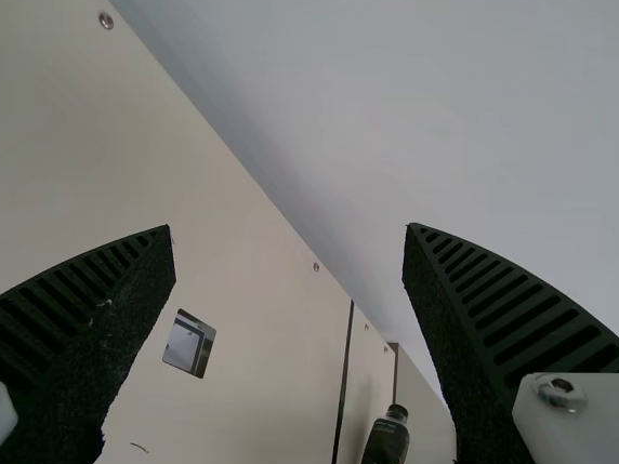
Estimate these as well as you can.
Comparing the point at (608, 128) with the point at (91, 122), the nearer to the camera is the point at (91, 122).
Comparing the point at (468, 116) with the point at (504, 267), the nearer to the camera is the point at (504, 267).
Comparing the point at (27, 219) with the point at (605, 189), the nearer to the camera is the point at (27, 219).
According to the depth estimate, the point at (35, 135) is 293 mm from the camera.
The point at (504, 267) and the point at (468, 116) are 388 mm apart.
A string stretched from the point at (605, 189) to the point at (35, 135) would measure 577 mm.
